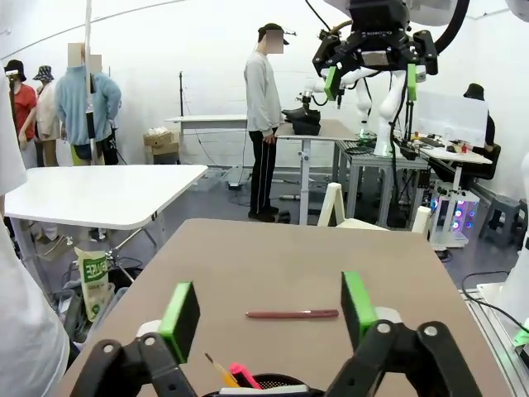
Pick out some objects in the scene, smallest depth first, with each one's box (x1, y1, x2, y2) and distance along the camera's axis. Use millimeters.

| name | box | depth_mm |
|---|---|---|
| pink highlighter | [229, 362, 261, 390] | 215 |
| black mesh pen holder | [204, 374, 324, 397] | 232 |
| brown pen | [245, 309, 339, 319] | 435 |
| white table | [5, 165, 207, 293] | 898 |
| white folding chair | [317, 183, 431, 238] | 1190 |
| green and white bag | [74, 247, 110, 322] | 1514 |
| whiteboard | [413, 91, 488, 147] | 2063 |
| gray stool | [516, 198, 529, 249] | 2093 |
| white table | [418, 147, 492, 250] | 2285 |
| gray stool | [479, 196, 521, 248] | 2339 |
| white table | [275, 120, 355, 225] | 2361 |
| white table | [165, 114, 246, 134] | 3507 |
| cardboard box | [144, 131, 174, 147] | 3752 |
| cardboard box | [151, 142, 179, 155] | 3840 |

